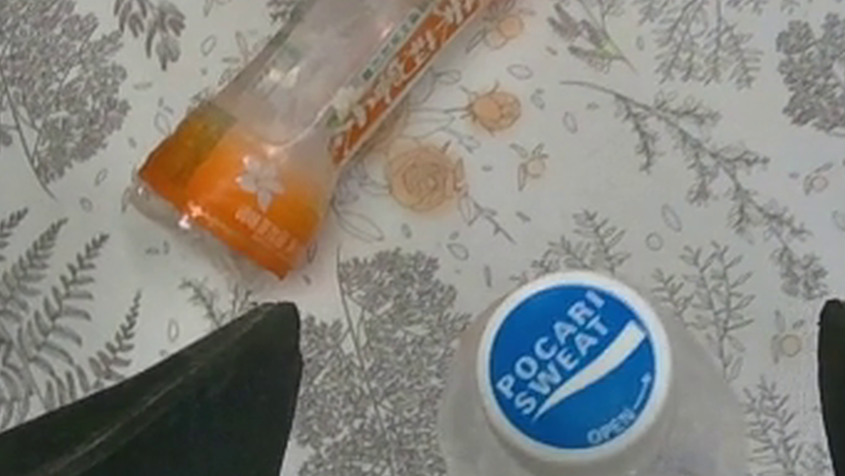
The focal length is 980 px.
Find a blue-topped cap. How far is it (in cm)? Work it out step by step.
Pixel: (573, 353)
Opposite edges: (573, 273), (573, 462)
Size in pixels = 462 − 273 = 189 px
True size ≈ 2.8 cm
Distance from the camera = focal length × true size ÷ size in pixels = 980 × 2.8 ÷ 189 = 14.5 cm
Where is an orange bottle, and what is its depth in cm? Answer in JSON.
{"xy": [249, 167], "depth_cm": 31.7}
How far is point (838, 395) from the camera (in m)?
0.138
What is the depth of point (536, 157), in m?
0.383
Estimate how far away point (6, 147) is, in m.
0.398
